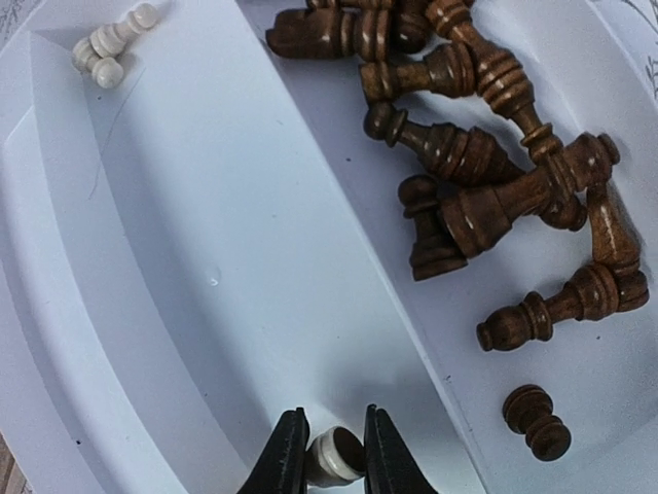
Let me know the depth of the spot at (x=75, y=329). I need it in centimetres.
~12.4 cm
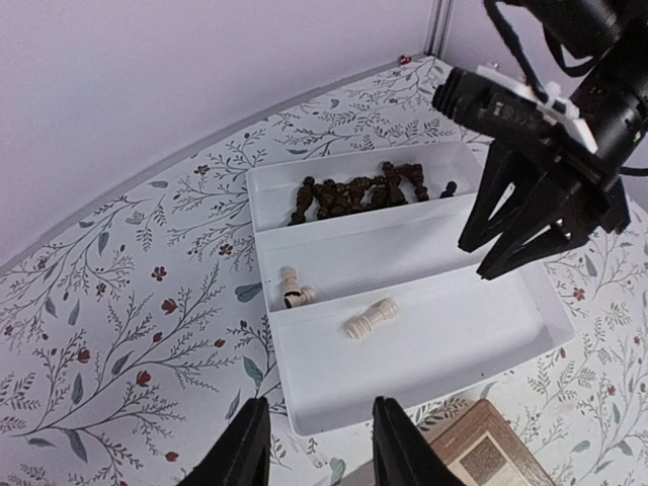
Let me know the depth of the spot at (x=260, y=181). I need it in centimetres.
~37.1 cm
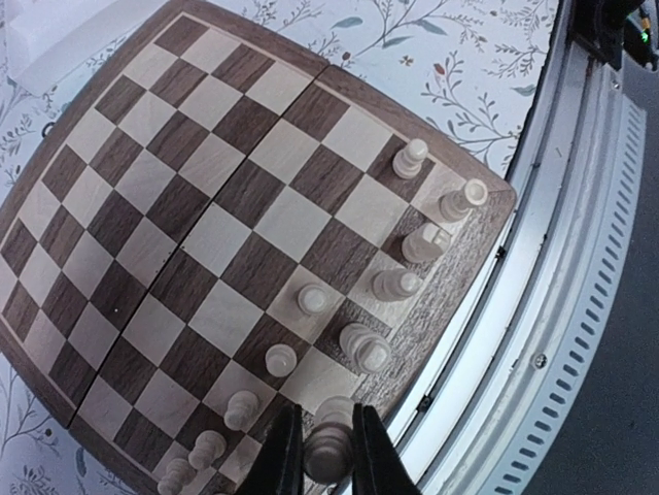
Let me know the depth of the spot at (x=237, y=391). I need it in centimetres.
~16.9 cm
